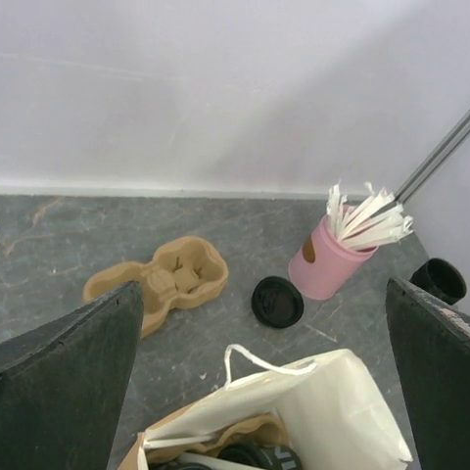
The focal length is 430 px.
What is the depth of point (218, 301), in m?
0.719
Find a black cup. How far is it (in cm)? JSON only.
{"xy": [439, 278], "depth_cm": 79.6}
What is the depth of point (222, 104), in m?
0.715
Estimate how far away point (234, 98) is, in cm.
71.5
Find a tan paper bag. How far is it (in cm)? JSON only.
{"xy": [317, 392], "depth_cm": 46.8}
